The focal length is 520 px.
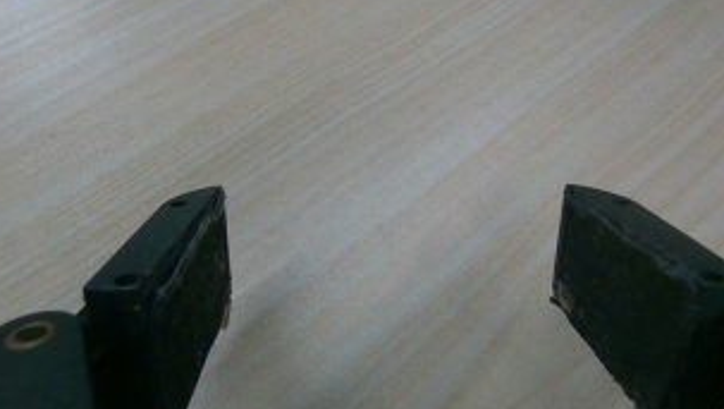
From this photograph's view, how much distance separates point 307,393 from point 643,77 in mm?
129

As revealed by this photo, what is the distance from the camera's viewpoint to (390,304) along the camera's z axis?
0.389 ft

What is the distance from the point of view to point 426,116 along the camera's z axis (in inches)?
5.62

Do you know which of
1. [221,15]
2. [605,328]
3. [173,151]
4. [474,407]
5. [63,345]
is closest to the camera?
[63,345]

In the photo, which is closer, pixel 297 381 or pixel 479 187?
pixel 297 381

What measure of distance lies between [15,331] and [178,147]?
7.8 centimetres

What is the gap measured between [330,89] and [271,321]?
0.067 metres

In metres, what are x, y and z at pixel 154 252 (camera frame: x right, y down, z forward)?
(-0.029, 0.007, 0.072)

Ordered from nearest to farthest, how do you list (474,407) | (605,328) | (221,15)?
(605,328)
(474,407)
(221,15)

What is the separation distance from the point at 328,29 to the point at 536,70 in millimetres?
63

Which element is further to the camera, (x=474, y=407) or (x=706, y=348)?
(x=474, y=407)

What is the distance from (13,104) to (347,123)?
0.092 metres

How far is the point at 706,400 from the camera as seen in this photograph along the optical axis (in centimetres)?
7.0

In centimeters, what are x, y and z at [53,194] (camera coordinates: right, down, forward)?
(-7.6, -0.2, 12.6)

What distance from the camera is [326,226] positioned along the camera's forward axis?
126 mm

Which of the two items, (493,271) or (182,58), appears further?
(182,58)

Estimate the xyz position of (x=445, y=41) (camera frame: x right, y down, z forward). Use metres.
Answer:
(0.025, -0.049, 0.155)

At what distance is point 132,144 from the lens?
13.4 cm

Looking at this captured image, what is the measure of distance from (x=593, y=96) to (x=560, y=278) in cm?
6.6

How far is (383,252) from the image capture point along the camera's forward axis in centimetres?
12.4

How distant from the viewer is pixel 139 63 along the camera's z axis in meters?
0.147

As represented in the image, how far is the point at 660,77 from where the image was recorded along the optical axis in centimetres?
15.1

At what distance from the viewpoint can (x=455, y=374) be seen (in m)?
0.113
